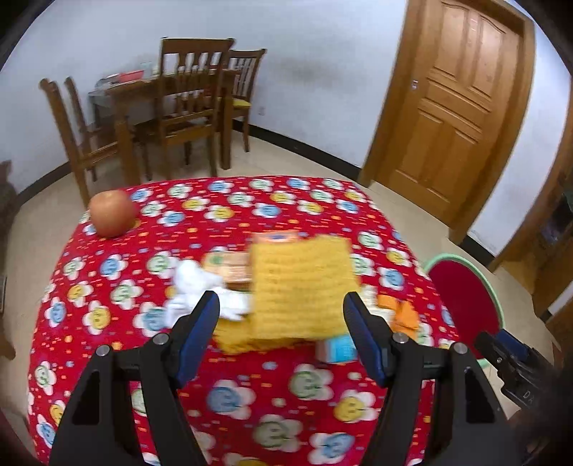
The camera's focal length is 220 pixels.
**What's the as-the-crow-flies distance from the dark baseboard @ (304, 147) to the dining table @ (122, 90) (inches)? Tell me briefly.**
From the dark baseboard @ (304, 147) to the dining table @ (122, 90) it is 60.2 inches.

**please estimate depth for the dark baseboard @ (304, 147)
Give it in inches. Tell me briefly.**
From the lens, the dark baseboard @ (304, 147) is about 72.2 inches away.

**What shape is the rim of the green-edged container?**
The rim is round.

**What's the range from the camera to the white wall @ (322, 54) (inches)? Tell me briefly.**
From where the picture was taken, the white wall @ (322, 54) is about 49.6 inches away.

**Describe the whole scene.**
A table with a bright patterned red cloth holds a pile of items, including a tan cloth-like piece and a crumpled white one. Behind it are wooden chairs around another table, pale walls and a brown door. Black gripper fingers reach in from the bottom of the view.

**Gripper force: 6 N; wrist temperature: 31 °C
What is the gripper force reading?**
The gripper force reading is 6 N.

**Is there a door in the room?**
Yes, there is a door in the room.

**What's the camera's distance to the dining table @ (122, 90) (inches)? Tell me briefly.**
The dining table @ (122, 90) appears at a camera distance of 23.9 inches.

